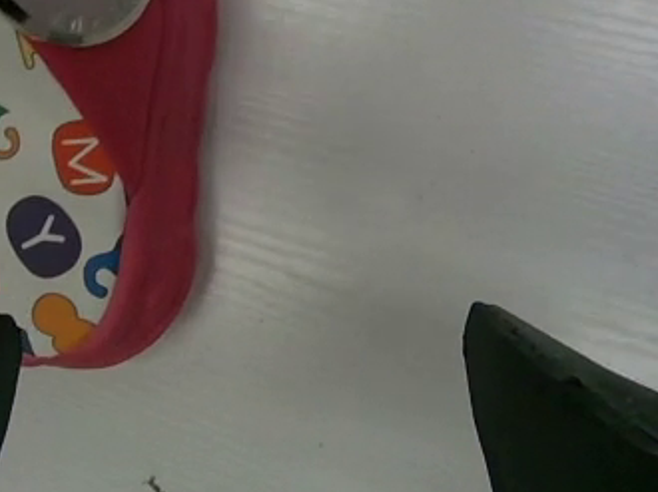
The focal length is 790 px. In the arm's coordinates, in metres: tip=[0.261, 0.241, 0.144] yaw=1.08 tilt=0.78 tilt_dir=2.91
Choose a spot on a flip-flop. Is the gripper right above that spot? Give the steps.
Flip-flop: at (88, 259)
Going straight down, the gripper lands at: (338, 237)
Error right in the image: about -0.073 m
Error up in the image: about -0.004 m
Image right, in the arm's axes = (cos(yaw), sin(yaw)) = (cos(1.08), sin(1.08)) = (0.471, 0.882)
Image up, in the arm's axes = (-sin(yaw), cos(yaw)) = (-0.882, 0.471)
Move = error right * image right + error up * image up = -0.073 * (0.471, 0.882) + (-0.004) * (-0.882, 0.471) = (-0.031, -0.066) m
New position = tip + move = (0.261, 0.241) + (-0.031, -0.066) = (0.230, 0.175) m
Distance to move = sqrt((-0.031)^2 + (-0.066)^2) = 0.073 m
Lined up (within 0.02 m)? 0.073 >= 0.02, so no
